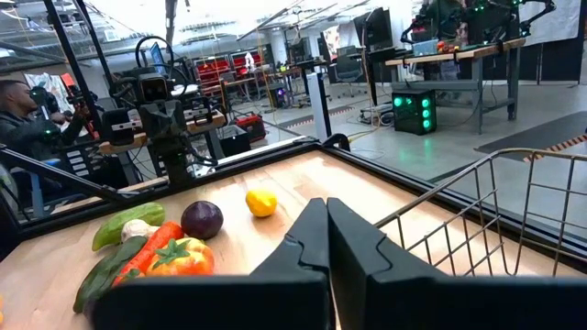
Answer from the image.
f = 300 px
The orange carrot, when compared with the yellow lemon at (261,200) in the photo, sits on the left.
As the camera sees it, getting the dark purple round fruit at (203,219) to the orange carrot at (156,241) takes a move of 6.5 centimetres left, 2.9 centimetres down and 2.5 centimetres back.
